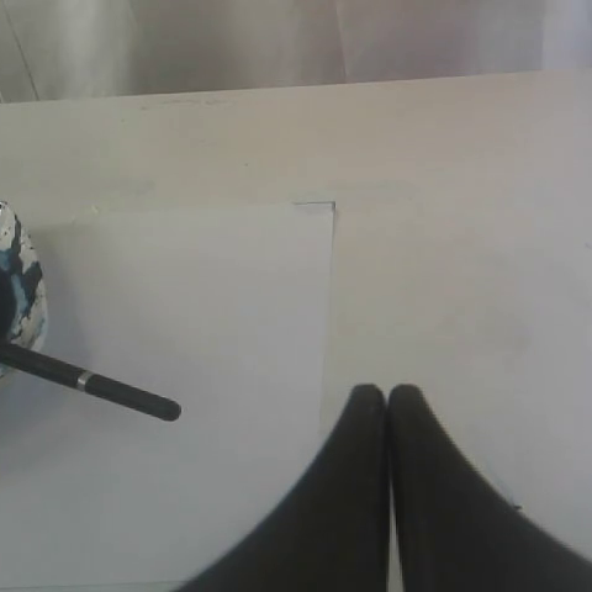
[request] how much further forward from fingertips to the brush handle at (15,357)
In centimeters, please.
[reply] Something like 17.3 cm.
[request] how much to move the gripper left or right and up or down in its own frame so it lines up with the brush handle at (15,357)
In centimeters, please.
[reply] The gripper should go 17.9 cm to the left and 7.4 cm down.
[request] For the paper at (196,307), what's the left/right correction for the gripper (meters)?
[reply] I'd say 0.114 m to the left.
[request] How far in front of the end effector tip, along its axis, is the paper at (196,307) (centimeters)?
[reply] Still 26.2 cm.
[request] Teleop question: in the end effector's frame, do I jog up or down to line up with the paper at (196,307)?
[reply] For pointing at the paper at (196,307), the required vertical shift in the gripper frame is down.
